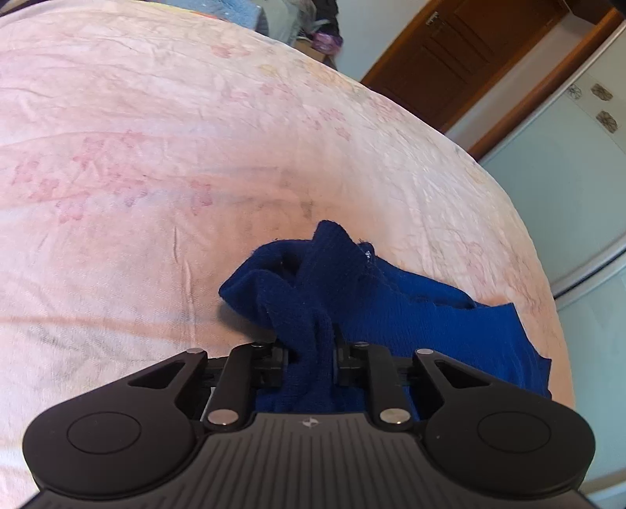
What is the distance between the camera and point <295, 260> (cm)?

Point <295, 260> sits about 14.9 cm away.

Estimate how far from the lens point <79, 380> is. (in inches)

I'd say 3.6 in.

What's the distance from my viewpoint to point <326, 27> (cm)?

It's roughly 142.3 cm from the lens.

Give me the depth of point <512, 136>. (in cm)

Its depth is about 106.9 cm.

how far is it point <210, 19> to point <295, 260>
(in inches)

Roughly 18.4 in in a straight line.

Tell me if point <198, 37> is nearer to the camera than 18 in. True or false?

True

